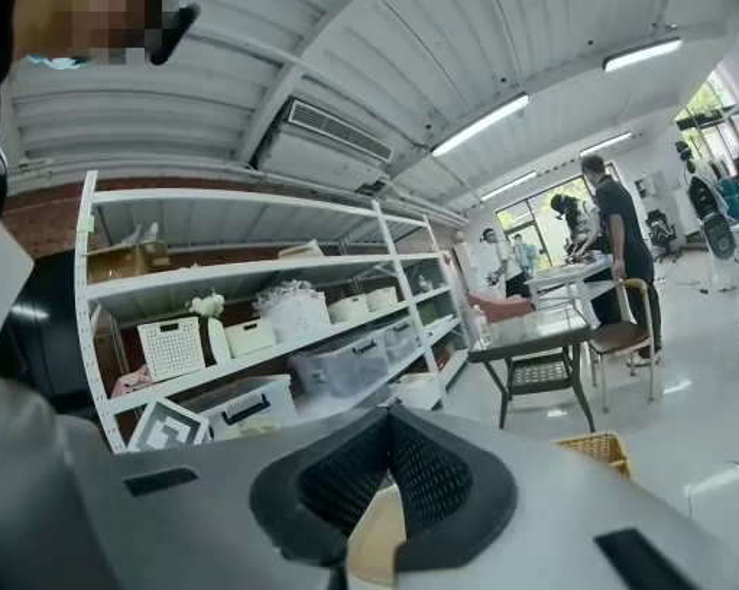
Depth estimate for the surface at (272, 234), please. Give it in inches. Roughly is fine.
It's 64 in away.
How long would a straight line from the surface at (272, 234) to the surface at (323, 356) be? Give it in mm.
Looks like 1054 mm.
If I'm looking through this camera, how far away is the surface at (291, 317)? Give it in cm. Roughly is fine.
It's 114 cm away.
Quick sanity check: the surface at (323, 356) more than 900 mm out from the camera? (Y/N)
Y
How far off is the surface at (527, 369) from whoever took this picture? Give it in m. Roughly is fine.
Approximately 1.17 m.
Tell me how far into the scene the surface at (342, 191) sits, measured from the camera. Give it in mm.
I'd estimate 2415 mm.
